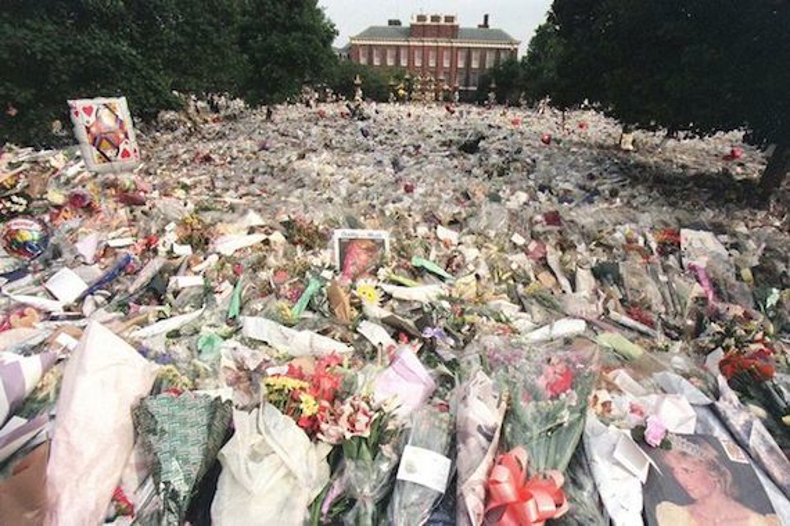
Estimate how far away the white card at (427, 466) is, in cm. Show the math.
Endpoints: (400, 460), (449, 475)
True size ≈ 19.5 cm
Apparent size = √((449 - 400)² + (475 - 460)²) = 51 px
Focal length ≈ 480 px
Depth = focal length × true size / apparent size = 480 × 19.5 / 51 = 183.5 cm
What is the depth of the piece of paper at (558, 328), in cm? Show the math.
Endpoints: (522, 335), (586, 324)
True size ≈ 41.0 cm
Apparent size = √((586 - 522)² + (335 - 324)²) = 65 px
Depth = focal length × true size / apparent size = 480 × 41.0 / 65 = 302.8 cm
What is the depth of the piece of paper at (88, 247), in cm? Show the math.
Endpoints: (91, 231), (91, 263)
True size ≈ 26.7 cm
Apparent size = 263 - 231 = 32 px
Depth = focal length × true size / apparent size = 480 × 26.7 / 32 = 400.5 cm
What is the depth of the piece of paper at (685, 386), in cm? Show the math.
Endpoints: (653, 374), (712, 402)
True size ≈ 33.0 cm
Apparent size = √((712 - 653)² + (402 - 374)²) = 65 px
Depth = focal length × true size / apparent size = 480 × 33.0 / 65 = 243.7 cm
